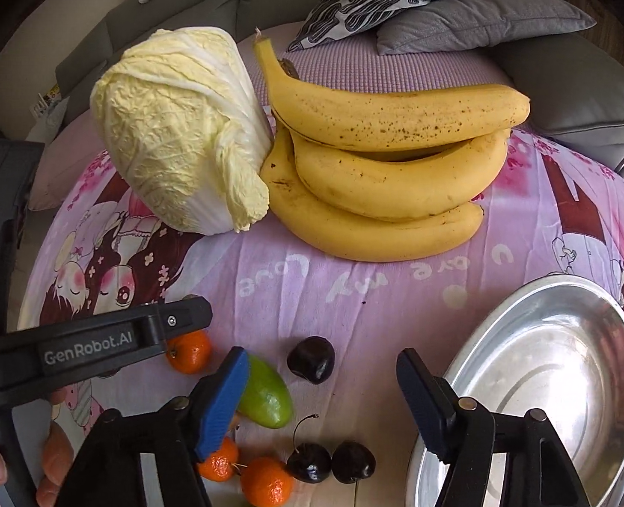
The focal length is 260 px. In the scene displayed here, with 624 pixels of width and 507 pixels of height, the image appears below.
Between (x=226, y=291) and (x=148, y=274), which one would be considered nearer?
(x=226, y=291)

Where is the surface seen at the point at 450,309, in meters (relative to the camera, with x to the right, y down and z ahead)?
(0.095, 0.037, 0.159)

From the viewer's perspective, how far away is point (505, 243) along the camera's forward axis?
173 mm

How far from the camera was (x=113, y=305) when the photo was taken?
0.216 m

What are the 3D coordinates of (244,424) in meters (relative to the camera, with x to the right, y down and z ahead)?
(-0.049, 0.118, 0.151)

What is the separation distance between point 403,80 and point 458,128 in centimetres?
24.7

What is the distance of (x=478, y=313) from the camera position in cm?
15.2

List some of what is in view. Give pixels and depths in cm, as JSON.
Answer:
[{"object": "dark cherry", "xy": [310, 360], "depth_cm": 14.9}, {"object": "pink cloth", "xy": [359, 287], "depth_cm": 18.2}, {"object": "green fruit", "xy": [265, 398], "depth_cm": 13.9}]

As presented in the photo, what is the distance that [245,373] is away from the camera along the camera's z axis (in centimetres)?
10.4

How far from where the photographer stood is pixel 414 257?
0.179 meters

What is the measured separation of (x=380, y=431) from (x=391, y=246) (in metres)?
0.124

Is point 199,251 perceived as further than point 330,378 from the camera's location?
Yes

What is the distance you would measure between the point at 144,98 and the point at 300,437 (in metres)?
0.212

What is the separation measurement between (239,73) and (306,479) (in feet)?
0.776

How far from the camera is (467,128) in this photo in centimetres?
12.5

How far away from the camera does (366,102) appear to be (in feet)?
0.411

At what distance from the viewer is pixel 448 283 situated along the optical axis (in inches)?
6.63

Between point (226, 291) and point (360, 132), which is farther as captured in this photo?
point (226, 291)
